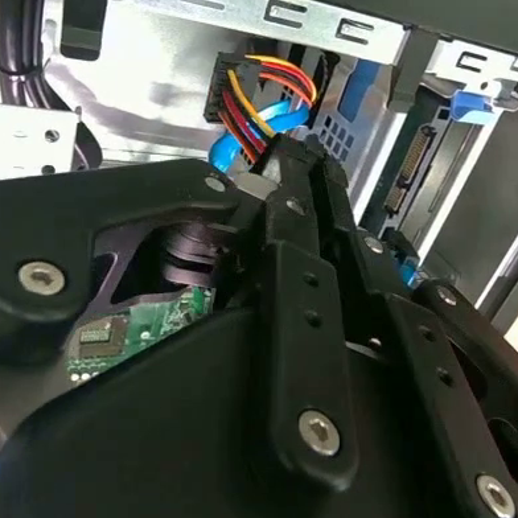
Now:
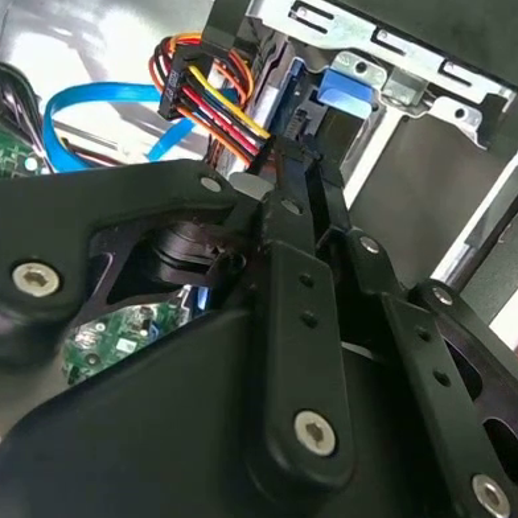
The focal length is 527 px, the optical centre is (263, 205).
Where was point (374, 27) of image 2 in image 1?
[514, 58]
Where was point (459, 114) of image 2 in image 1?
out of view
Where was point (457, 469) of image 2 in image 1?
on the gripper
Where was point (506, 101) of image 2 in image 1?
out of view
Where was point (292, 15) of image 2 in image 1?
[459, 64]
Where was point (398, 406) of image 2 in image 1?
on the gripper
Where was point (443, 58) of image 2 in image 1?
out of view
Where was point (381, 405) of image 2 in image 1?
on the gripper
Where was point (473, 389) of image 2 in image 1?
on the gripper
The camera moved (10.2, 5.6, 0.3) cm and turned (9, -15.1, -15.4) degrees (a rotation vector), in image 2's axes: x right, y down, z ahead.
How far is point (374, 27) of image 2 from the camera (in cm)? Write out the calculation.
Same point in image 1: (514, 58)
Lens distortion: small
Corrected for the turn = (514, 58) rotated by (-9, 15.1, 15.4) degrees = (730, 228)
Disparity in x = 730 − 374 = 356 px
Pixels from centre = 730 − 263 = 467 px
Depth = (focal length × move right − pixels from centre × move ahead) ÷ disparity = (527 × 10.2 − 467 × 0.3) ÷ 356 = (5375.4 − 140.1) ÷ 356 = 5235.3 ÷ 356 = 14.7 cm
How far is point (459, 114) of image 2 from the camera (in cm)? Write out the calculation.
Same point in image 1: out of view, so can't triangulate
Depth ≈ 16.8 cm
